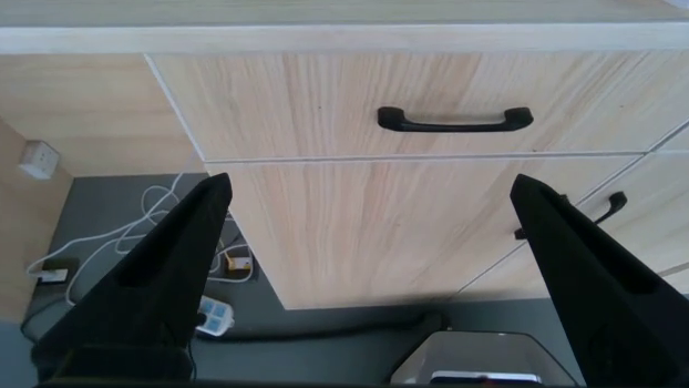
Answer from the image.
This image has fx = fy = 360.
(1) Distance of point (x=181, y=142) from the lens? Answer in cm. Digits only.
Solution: 99.8
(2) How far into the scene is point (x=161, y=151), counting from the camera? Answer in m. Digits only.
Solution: 1.026
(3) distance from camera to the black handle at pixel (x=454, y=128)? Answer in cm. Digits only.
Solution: 29.2
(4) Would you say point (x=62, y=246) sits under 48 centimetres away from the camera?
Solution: no
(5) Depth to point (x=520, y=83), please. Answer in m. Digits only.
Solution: 0.274
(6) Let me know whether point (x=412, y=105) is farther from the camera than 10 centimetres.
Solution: yes
